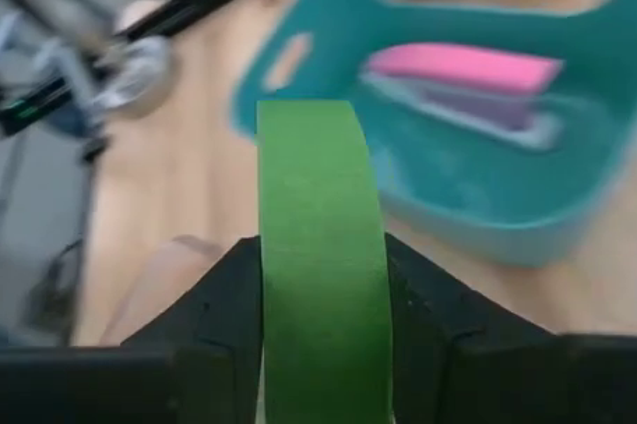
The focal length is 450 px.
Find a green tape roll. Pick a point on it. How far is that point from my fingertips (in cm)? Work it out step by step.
Where the fingertips would meet: at (316, 253), depth ≈ 10.9 cm
Green tape roll: at (327, 303), depth ≈ 8.6 cm
Ahead = object depth - fingertip depth = 8.6 - 10.9 = -2.3 cm
Right of the fingertips ≈ 0.0 cm
Down from the fingertips ≈ 0.6 cm
Total distance = sqrt(ahead^2 + right^2 + down^2) = sqrt((-2.3)^2 + 0.0^2 + 0.6^2) = 2.4 cm
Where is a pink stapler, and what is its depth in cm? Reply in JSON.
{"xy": [474, 87], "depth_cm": 32.8}
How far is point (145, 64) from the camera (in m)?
0.660
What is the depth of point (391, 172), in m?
0.407
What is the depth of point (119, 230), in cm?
57.3
